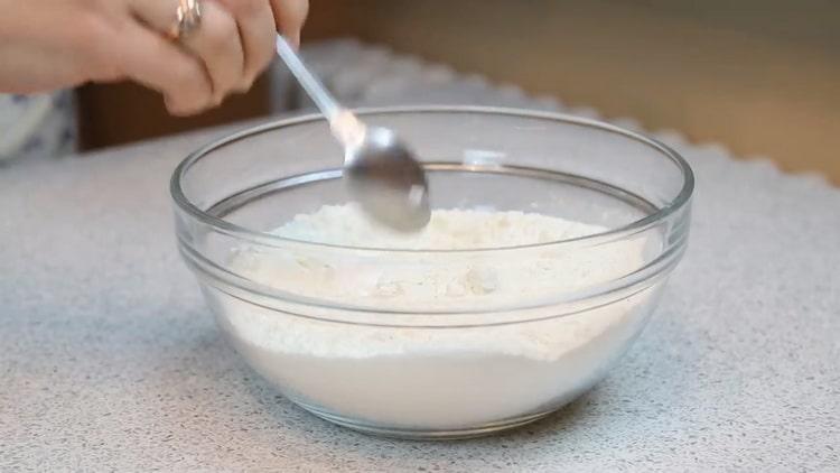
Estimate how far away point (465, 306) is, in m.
0.94
